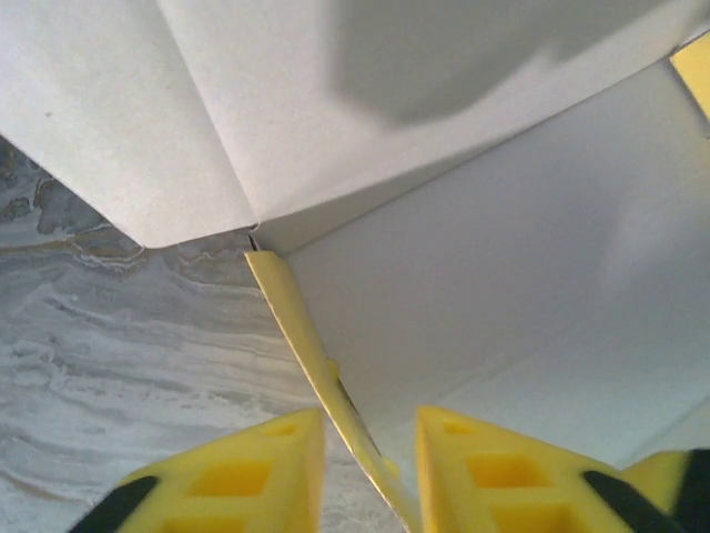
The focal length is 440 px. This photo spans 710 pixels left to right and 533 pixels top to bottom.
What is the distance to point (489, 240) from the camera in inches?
6.64

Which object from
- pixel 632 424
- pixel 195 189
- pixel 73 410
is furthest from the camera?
pixel 632 424

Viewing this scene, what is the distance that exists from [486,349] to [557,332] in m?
0.03

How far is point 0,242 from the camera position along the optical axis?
14.2 centimetres

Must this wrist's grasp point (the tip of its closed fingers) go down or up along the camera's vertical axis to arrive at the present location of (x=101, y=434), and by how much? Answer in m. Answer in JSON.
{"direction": "down", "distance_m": 0.020}

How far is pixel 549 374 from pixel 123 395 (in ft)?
0.50

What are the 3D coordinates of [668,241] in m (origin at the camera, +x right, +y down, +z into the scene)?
(0.130, -0.011, 0.181)

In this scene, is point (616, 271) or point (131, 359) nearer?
point (131, 359)

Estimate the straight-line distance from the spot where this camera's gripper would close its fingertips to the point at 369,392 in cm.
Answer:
6.4

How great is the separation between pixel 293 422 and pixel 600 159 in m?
0.17

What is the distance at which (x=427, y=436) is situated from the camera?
0.07 m

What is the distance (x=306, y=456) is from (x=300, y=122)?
6.1 cm

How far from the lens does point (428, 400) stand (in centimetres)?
15.9

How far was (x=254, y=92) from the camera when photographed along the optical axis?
0.231ft

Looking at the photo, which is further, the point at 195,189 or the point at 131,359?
the point at 131,359

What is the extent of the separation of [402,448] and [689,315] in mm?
132

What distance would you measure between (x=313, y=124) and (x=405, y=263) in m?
0.08

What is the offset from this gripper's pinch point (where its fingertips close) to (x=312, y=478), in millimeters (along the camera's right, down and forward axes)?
(-10, 3, -15)

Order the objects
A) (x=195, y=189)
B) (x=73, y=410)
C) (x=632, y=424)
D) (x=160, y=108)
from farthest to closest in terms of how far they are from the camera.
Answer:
(x=632, y=424)
(x=73, y=410)
(x=195, y=189)
(x=160, y=108)

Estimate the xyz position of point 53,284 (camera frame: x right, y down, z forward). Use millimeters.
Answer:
(-102, 6, 143)

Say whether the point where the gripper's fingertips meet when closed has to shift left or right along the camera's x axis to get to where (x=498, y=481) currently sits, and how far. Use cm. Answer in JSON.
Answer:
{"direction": "right", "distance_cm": 2.2}

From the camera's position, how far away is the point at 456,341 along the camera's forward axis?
6.41 inches

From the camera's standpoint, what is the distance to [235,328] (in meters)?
0.15

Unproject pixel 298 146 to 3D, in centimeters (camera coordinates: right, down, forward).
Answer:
(-1.3, -2.6, 9.2)

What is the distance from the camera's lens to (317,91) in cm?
7.9

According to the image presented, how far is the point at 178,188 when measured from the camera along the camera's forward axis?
0.09 m

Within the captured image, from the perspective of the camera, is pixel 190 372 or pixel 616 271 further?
pixel 616 271
